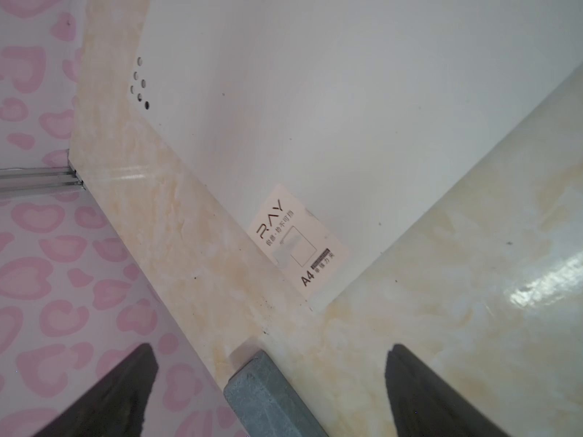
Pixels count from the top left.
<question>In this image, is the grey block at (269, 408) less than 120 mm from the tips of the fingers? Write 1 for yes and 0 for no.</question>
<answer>0</answer>
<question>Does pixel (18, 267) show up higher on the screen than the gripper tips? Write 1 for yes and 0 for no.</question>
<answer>1</answer>
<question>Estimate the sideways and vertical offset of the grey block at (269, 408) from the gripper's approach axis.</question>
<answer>right 2 mm, down 180 mm</answer>
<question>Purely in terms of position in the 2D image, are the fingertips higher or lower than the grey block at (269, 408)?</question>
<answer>higher</answer>
